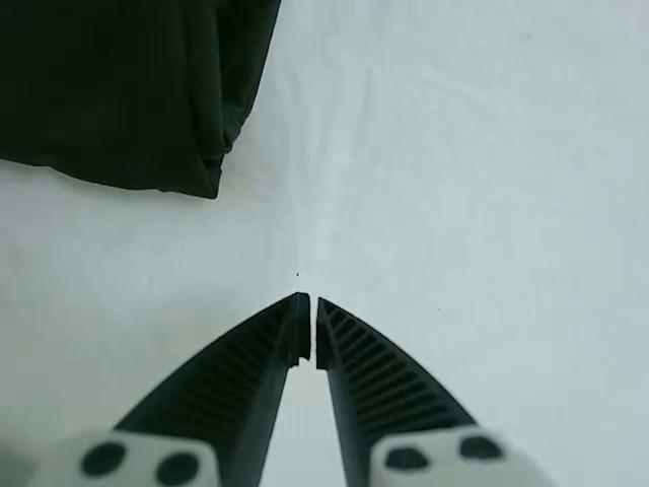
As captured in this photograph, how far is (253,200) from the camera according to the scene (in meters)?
0.164

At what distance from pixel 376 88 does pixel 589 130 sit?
0.079 metres

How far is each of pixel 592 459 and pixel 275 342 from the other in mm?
183

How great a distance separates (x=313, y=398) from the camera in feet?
0.623

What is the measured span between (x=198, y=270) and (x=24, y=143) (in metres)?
0.069

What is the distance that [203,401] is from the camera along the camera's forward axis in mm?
88

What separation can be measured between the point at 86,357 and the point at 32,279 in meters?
0.036

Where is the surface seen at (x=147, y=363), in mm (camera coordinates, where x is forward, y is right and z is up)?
(180, -73, -47)

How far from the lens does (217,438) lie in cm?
7.9

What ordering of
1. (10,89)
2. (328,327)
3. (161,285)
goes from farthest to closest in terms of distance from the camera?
(161,285), (10,89), (328,327)

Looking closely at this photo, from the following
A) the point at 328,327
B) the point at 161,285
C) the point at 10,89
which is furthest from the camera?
the point at 161,285

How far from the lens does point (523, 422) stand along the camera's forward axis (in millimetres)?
201

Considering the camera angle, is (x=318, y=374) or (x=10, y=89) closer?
(x=10, y=89)

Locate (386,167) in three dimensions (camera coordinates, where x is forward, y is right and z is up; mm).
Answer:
(163, 19, 27)

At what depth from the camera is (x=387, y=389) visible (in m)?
0.092

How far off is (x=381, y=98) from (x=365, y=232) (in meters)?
0.048

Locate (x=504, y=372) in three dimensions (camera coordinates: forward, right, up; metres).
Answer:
(0.193, 0.072, -0.054)

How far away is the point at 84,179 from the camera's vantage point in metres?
0.155

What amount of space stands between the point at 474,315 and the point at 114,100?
15.0 cm

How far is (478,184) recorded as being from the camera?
16.8 centimetres

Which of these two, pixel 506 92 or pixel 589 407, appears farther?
pixel 589 407

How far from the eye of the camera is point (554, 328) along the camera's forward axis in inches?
7.40

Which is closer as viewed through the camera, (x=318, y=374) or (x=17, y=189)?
(x=17, y=189)
